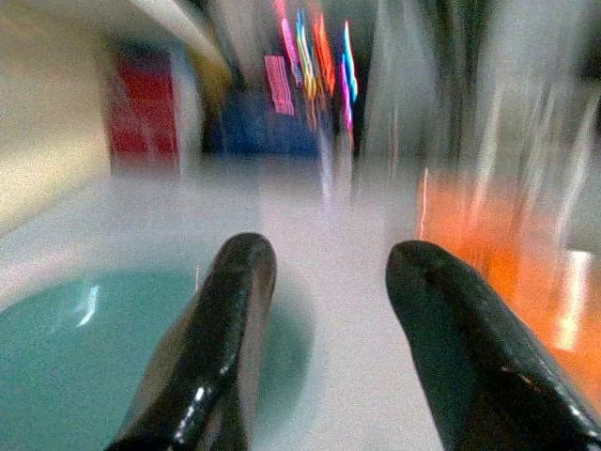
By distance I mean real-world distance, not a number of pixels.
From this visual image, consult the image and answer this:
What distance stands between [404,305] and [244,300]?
0.043m

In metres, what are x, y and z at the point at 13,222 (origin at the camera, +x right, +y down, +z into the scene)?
(-0.310, 0.001, 0.409)

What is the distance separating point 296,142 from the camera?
851mm

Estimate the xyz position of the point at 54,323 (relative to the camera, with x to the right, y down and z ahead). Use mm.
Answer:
(-160, 67, 247)

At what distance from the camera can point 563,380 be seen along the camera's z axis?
0.056 metres

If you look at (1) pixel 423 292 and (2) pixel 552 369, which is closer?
(2) pixel 552 369

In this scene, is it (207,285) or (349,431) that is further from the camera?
(349,431)

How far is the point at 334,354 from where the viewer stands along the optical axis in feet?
0.782

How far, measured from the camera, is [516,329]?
62 mm

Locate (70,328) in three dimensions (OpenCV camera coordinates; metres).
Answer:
(-0.149, 0.070, 0.246)

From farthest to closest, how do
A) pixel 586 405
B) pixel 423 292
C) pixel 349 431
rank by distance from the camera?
pixel 349 431
pixel 423 292
pixel 586 405

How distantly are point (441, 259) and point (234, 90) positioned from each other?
863 millimetres

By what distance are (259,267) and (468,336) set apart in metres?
0.042

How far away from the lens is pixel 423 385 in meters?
0.081

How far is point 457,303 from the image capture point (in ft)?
0.224

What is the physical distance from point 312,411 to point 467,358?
16.1cm

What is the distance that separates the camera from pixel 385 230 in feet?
1.524

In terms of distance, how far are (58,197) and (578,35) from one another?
1.041 metres

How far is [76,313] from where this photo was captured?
0.257 meters

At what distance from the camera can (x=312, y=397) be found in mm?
209

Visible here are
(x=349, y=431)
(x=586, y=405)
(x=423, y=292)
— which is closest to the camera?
(x=586, y=405)

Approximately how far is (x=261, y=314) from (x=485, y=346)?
4.2cm
